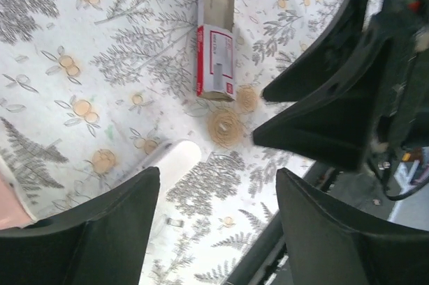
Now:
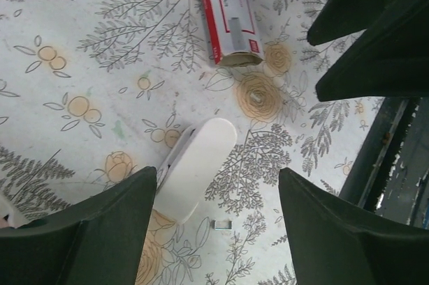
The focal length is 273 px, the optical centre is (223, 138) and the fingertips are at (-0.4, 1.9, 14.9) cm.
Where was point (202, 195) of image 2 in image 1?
[164, 196]
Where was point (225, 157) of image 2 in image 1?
[188, 170]
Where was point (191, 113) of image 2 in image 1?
[169, 131]
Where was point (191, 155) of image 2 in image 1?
[162, 164]
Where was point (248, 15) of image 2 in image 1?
[230, 64]
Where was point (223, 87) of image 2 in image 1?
[198, 114]
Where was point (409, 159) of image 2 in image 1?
[337, 197]
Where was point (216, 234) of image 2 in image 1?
[169, 229]
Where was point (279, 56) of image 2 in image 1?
[249, 98]
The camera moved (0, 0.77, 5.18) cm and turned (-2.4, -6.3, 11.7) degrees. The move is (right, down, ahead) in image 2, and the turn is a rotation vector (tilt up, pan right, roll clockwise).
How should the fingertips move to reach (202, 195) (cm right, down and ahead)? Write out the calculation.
Same point in image 1: (164, 196)
Lens distortion: small
With the camera's turn undone = (164, 196) rotated by (2.4, 6.3, -11.7) degrees = (206, 191)
Parallax in x = 206 - 202 = 4 px, too small to triangulate
Depth ≈ 18.6 cm
Right of the camera = (x - centre x) · depth / focal length = (202 - 223) · 18.6 / 273 = -1.4 cm
Down from the camera = (y - centre y) · depth / focal length = (195 - 138) · 18.6 / 273 = 3.9 cm
From the fingertips = (right, down, depth) - fingertips = (-1.4, 3.9, 18.6) - (-0.4, 1.9, 14.9) = (-1.0, 2.0, 3.7) cm
Between the fingers? no
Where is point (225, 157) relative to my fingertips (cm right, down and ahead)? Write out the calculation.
Same point in image 1: (188, 170)
Lens distortion: small
With the camera's turn undone = (188, 170) rotated by (2.4, 6.3, -11.7) degrees = (224, 162)
Parallax in y = 162 - 157 = 5 px, too small to triangulate
Depth ≈ 15.3 cm
Right of the camera = (x - centre x) · depth / focal length = (225 - 223) · 15.3 / 273 = 0.1 cm
Down from the camera = (y - centre y) · depth / focal length = (157 - 138) · 15.3 / 273 = 1.1 cm
From the fingertips = (right, down, depth) - fingertips = (0.1, 1.1, 15.3) - (-0.4, 1.9, 14.9) = (0.5, -0.8, 0.4) cm
Between the fingers? maybe
